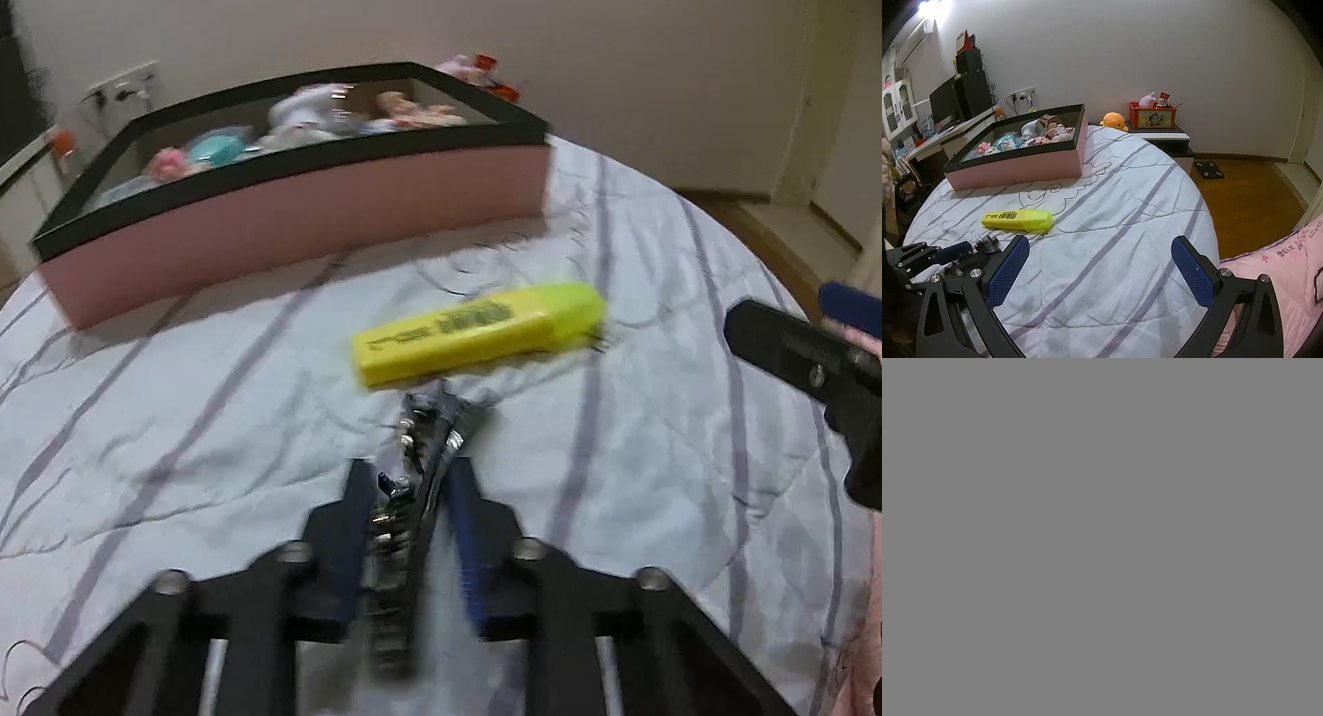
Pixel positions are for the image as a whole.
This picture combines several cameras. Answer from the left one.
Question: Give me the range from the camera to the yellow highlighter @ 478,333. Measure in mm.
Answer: 152 mm

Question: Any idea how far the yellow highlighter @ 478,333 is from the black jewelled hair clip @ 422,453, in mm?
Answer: 51 mm

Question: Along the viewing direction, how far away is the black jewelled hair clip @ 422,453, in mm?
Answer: 123 mm

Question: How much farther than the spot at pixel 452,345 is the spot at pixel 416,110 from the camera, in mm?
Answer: 96 mm

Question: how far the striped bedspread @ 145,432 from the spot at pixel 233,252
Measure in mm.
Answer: 96 mm

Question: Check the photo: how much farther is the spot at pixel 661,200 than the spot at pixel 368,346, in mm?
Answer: 115 mm

